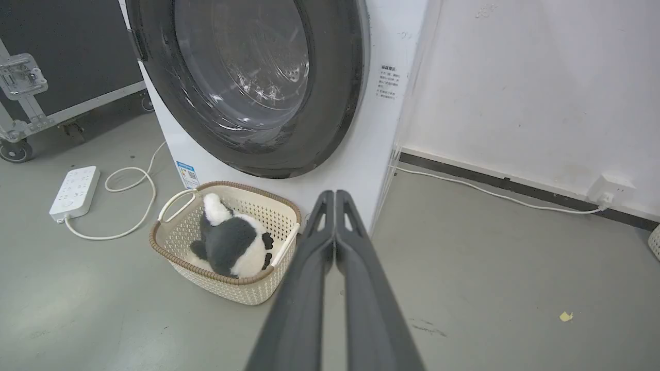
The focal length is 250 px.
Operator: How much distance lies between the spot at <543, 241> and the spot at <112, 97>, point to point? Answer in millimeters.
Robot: ~1711 mm
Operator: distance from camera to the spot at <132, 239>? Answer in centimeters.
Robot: ~69.1 cm
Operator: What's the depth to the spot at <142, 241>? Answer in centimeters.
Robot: ~68.7 cm
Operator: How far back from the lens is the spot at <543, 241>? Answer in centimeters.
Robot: ~75.9 cm
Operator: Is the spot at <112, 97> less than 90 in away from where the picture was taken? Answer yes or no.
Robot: yes
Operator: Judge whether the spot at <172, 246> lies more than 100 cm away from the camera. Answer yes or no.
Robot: no
